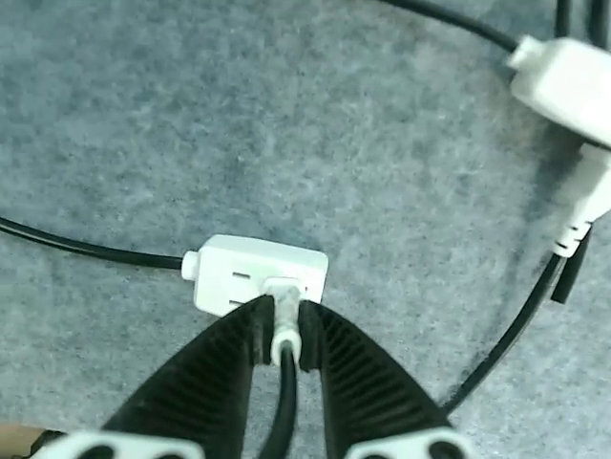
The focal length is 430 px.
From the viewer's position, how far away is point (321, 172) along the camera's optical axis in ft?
0.539

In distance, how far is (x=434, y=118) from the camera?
0.510 ft

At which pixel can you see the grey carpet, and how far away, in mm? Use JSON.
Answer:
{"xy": [144, 115], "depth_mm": 160}

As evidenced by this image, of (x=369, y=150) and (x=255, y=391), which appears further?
(x=255, y=391)

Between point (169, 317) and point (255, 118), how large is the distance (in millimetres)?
95

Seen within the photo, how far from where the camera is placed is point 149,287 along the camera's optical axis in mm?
184

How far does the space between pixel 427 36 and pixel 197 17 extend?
3.11 inches

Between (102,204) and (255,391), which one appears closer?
(102,204)

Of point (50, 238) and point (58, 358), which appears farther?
point (58, 358)

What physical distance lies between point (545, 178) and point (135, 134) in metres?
0.154

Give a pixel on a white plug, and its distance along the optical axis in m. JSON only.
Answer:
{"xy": [284, 337], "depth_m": 0.119}

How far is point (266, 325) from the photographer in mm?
118

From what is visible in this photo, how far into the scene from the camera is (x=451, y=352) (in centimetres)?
18.9

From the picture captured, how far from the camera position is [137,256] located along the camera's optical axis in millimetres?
176

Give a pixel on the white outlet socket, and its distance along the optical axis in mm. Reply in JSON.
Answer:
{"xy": [240, 273], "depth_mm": 162}

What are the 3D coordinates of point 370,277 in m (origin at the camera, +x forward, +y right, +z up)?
(0.178, 0.022, -0.020)

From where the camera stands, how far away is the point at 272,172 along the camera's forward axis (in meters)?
0.165

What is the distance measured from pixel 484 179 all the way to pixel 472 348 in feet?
0.246

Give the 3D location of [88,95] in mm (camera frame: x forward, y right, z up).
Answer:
(158, -84, 49)

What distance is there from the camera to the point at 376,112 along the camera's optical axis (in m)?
0.156
